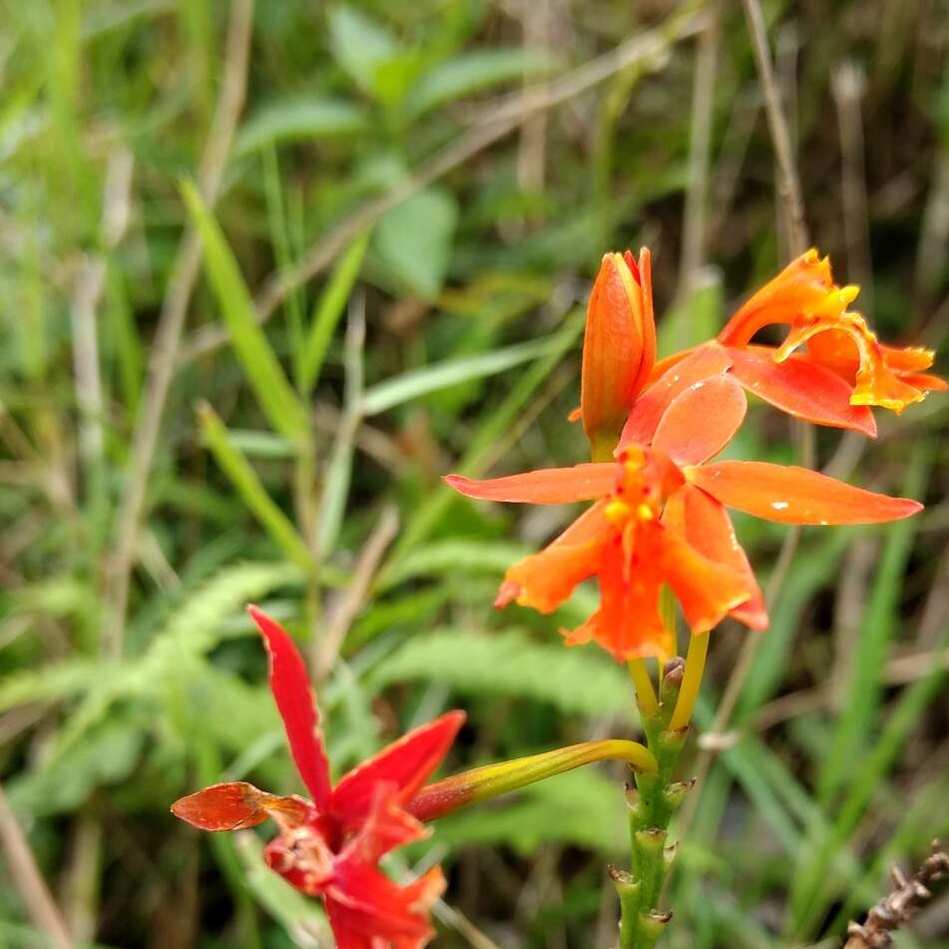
How long is the orchid petal at pixel <796, 494> in reality? A rough figure will do. Tell me briefly. The maximum extent of the orchid petal at pixel <796, 494> is roughly 19 millimeters.
How wide should I open the fingers to get around the orchid petal at pixel <796, 494>? A rough figure will do. Tell me briefly. The span of the orchid petal at pixel <796, 494> from edge to edge is 5 millimeters.
